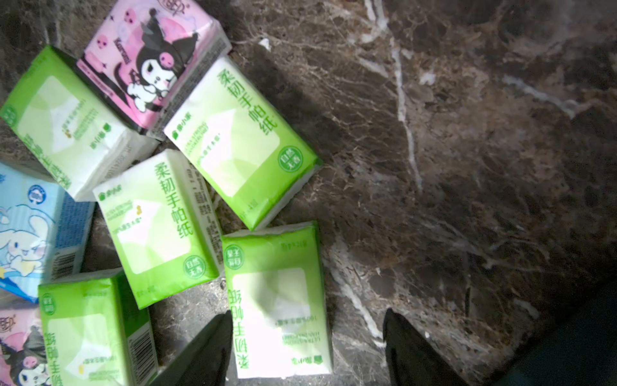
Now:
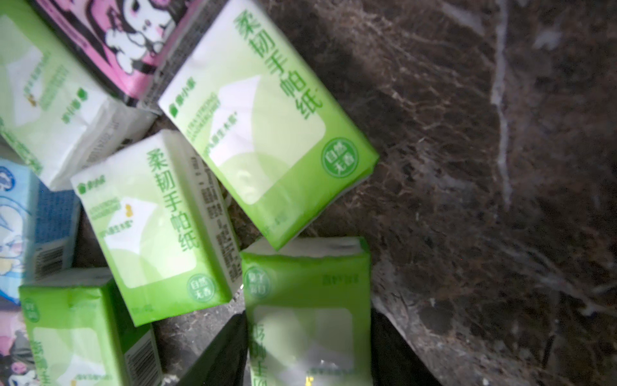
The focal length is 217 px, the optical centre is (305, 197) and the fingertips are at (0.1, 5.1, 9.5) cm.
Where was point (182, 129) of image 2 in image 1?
[181, 147]
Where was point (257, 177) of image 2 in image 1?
[235, 176]
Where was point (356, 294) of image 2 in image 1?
[307, 255]
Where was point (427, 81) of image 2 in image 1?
[355, 108]
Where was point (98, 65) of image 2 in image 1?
[120, 107]
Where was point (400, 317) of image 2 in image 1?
[355, 286]
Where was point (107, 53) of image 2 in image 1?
[128, 99]
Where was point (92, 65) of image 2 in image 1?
[115, 107]
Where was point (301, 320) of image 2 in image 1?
[267, 281]
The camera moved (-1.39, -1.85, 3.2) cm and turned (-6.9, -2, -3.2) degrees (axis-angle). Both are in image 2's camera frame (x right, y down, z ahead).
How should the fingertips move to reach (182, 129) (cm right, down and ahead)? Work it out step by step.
In image 1: (181, 147)
Lens distortion: small
Corrected for the turn = (181, 147) rotated by (6.9, 2, 3.2) degrees = (190, 113)
Parallax in y = 113 - 129 = -16 px
Pixels from centre = 113 - 197 = -84 px
Depth = (focal length * move down - pixels from centre * move ahead) / parallax = (217 * (-1.85) - (-84) * 3.2) / (-16) = (-401.45 - (-268.8)) / (-16) = -132.65 / (-16) = 8.3 cm
Right of the camera: about -4.7 cm
Down from the camera: about -2.4 cm
From the fingertips = (right, down, depth) - fingertips = (-4.7, -2.4, 8.3) - (0.1, 5.1, 9.5) = (-4.8, -7.5, -1.2) cm
Is that point where the fingertips would close? no
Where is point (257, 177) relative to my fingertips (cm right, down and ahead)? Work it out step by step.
In image 1: (235, 176)
Lens distortion: small
Corrected for the turn = (235, 176) rotated by (6.9, 2, 3.2) degrees = (244, 146)
Parallax in y = 146 - 177 = -31 px
Pixels from centre = 146 - 197 = -51 px
Depth = (focal length * move down - pixels from centre * move ahead) / parallax = (217 * (-1.85) - (-51) * 3.2) / (-31) = (-401.45 - (-163.2)) / (-31) = -238.25 / (-31) = 7.7 cm
Right of the camera = (x - centre x) * depth / focal length = (257 - 305) * 7.7 / 217 = -1.7 cm
Down from the camera = (y - centre y) * depth / focal length = (177 - 197) * 7.7 / 217 = -0.7 cm
From the fingertips = (right, down, depth) - fingertips = (-1.7, -0.7, 7.7) - (0.1, 5.1, 9.5) = (-1.8, -5.8, -1.8) cm
Is that point where the fingertips would close? no
